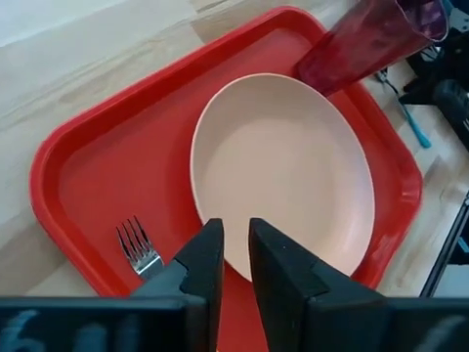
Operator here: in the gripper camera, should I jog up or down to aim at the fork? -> Down
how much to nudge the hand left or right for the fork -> Left: 7.4 cm
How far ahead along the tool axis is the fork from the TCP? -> ~15.6 cm
